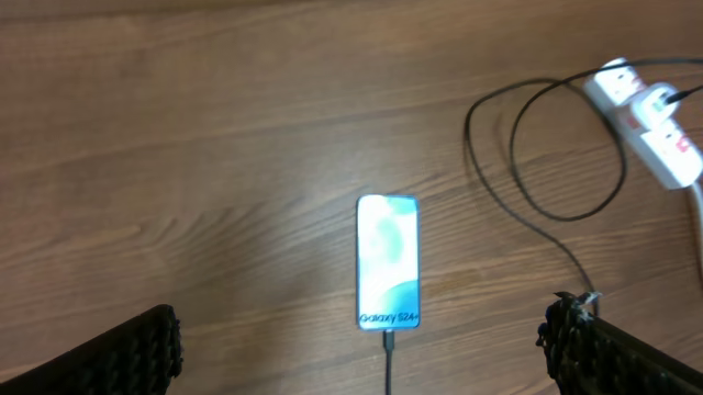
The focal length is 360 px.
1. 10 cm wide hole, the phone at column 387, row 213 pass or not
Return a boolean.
true
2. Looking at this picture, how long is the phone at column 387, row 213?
About 15.9 cm, I think.
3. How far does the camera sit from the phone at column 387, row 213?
The depth is 43.8 cm.
